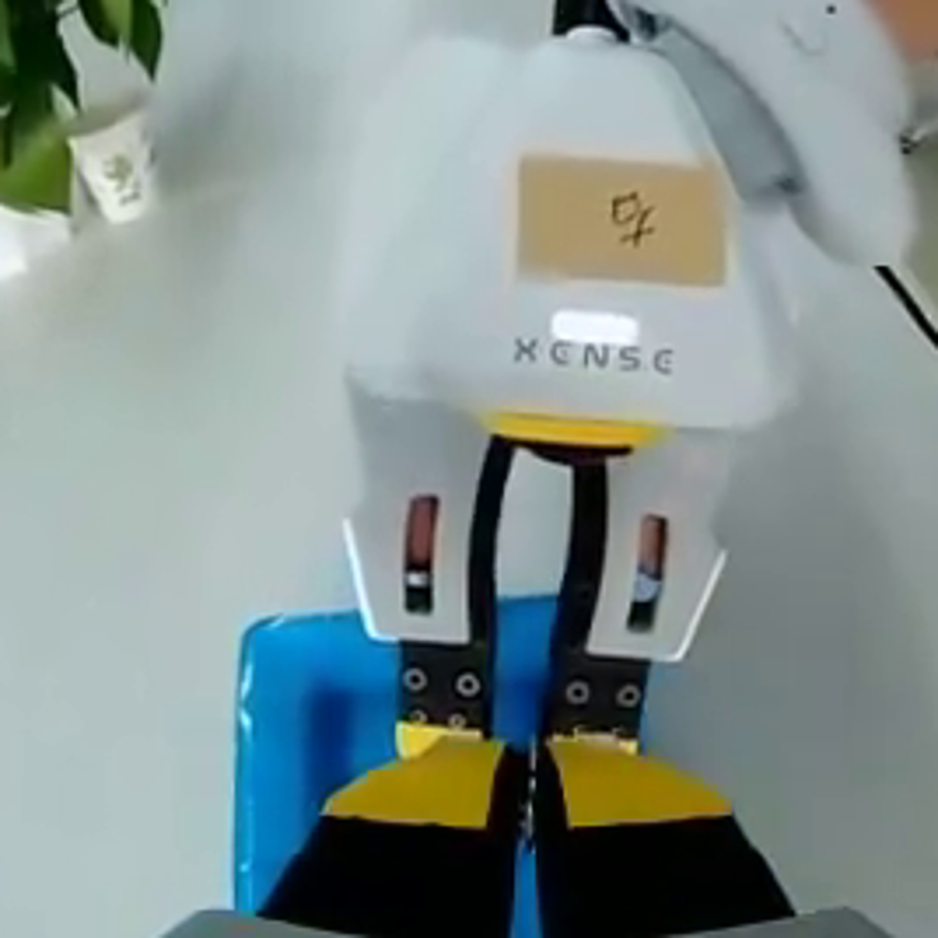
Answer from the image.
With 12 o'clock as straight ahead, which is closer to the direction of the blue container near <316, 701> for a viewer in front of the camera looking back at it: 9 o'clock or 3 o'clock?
3 o'clock.

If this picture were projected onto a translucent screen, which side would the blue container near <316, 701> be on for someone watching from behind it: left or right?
Right.

